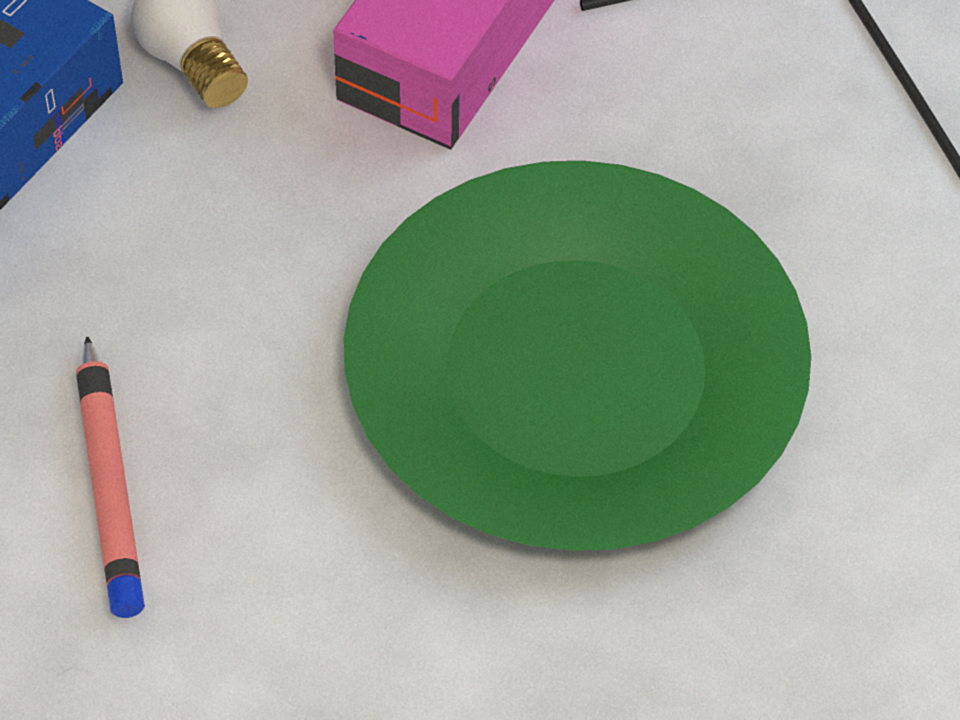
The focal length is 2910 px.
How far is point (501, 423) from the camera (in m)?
0.889
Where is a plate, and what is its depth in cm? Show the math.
Pixel: (577, 355)
Edges: (345, 329), (809, 381)
Apparent size = √((809 - 345)² + (381 - 329)²) = 467 px
True size ≈ 14.3 cm
Depth = focal length × true size / apparent size = 2910 × 14.3 / 467 = 89.1 cm
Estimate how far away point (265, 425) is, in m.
0.893
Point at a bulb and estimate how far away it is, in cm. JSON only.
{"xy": [191, 45], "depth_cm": 94.7}
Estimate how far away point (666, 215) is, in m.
0.923
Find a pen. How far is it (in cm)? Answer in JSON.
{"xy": [109, 485], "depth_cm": 86.9}
